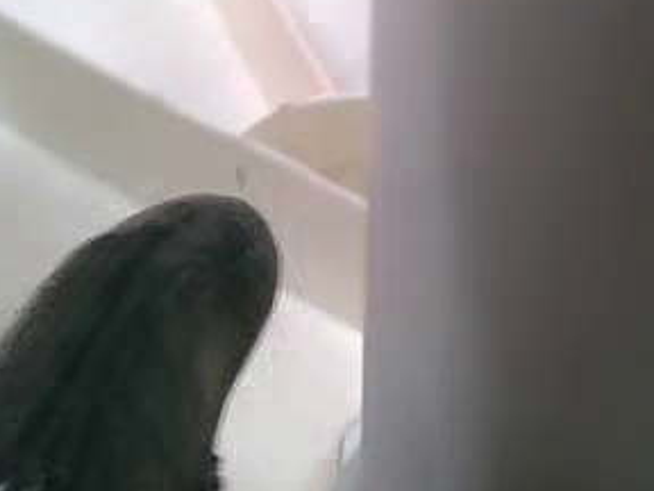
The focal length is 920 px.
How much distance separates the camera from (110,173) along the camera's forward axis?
0.501 ft

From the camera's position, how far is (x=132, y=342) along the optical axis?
7.1 cm

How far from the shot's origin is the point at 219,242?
8.7 centimetres

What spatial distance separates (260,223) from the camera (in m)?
0.091

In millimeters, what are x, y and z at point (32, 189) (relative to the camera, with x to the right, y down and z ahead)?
(-46, -9, 153)

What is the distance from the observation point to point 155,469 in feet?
0.227

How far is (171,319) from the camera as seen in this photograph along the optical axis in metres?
0.075

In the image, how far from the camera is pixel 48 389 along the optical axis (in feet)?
0.216

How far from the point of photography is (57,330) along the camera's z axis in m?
0.070

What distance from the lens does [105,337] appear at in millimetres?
70
